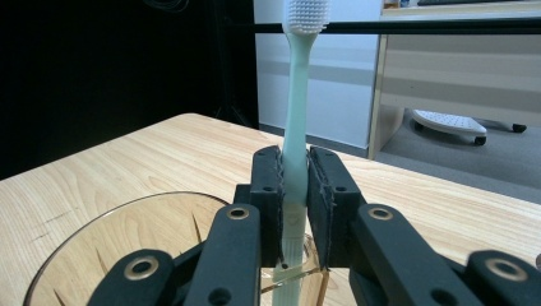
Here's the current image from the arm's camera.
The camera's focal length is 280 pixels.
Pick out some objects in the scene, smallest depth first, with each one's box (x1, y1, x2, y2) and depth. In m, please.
- clear amber glass cup: [24, 193, 328, 306], 0.143 m
- white desk: [369, 1, 541, 158], 1.059 m
- white office chair base: [412, 110, 487, 145], 1.595 m

